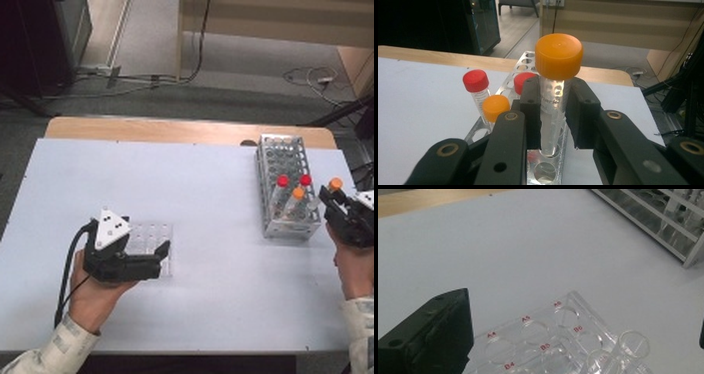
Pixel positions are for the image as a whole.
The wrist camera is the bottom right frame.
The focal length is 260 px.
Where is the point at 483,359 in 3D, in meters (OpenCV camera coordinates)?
(-0.033, 0.045, 0.150)

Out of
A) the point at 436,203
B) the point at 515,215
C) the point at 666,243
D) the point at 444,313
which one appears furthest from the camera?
the point at 436,203

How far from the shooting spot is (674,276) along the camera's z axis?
0.308 metres

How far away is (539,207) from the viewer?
15.85 inches

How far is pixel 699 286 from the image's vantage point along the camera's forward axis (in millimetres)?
298

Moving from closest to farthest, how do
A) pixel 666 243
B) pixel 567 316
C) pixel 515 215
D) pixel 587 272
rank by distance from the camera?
pixel 567 316 → pixel 587 272 → pixel 666 243 → pixel 515 215

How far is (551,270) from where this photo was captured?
0.305 metres

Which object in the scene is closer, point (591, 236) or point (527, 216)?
point (591, 236)

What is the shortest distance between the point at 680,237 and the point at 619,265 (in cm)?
8.8

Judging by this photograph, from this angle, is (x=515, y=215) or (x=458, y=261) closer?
(x=458, y=261)

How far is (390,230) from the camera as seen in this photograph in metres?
0.342

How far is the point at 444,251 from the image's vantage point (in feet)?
1.047

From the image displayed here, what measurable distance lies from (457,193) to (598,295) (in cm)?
31.5

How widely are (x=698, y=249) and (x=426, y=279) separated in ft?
1.024

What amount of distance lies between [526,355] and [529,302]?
0.118m

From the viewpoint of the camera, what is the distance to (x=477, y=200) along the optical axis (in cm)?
40.5

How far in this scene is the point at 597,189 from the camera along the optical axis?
426mm

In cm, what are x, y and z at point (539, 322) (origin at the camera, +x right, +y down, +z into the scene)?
(0.0, 2.6, 16.8)

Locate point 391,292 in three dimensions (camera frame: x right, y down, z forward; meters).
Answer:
(-0.150, 0.011, 0.271)

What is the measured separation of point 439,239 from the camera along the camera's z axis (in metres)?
0.334

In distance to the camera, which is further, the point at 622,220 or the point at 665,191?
the point at 622,220

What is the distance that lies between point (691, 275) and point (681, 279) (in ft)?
0.055

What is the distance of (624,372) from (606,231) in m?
0.260
